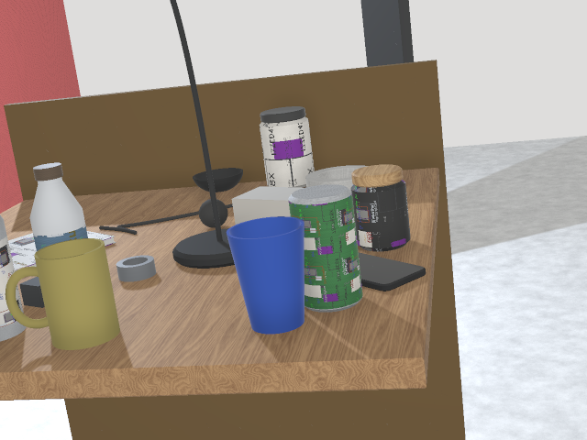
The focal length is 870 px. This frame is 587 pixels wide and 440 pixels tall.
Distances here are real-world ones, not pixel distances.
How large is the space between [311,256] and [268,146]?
0.59m

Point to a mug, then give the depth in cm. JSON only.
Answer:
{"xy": [71, 294], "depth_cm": 87.1}

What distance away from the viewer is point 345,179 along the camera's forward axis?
1.39 m

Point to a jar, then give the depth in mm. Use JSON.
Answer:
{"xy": [381, 207], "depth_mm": 1059}

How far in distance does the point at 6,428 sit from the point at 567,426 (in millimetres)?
1499

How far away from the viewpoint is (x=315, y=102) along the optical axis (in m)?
1.52

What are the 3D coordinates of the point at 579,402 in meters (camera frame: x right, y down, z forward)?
(0.718, 0.460, 2.192)

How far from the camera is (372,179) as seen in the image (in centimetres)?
105.4

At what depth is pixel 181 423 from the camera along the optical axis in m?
1.74

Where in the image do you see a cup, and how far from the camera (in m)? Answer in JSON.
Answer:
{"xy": [271, 271], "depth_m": 0.839}

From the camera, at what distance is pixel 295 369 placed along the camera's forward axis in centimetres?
79.4

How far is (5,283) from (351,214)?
377 millimetres

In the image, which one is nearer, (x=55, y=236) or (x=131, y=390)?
(x=131, y=390)

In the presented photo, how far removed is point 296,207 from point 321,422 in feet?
2.96

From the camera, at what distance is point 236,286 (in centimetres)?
101.8

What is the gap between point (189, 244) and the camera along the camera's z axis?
115.1 centimetres

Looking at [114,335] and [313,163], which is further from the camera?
[313,163]

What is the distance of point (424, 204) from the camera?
4.169 ft

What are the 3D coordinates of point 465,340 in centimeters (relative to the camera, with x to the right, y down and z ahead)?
(52.0, 36.5, 263.8)

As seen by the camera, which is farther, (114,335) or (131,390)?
(114,335)

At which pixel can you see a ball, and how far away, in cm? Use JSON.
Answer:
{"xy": [207, 213], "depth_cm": 126.4}
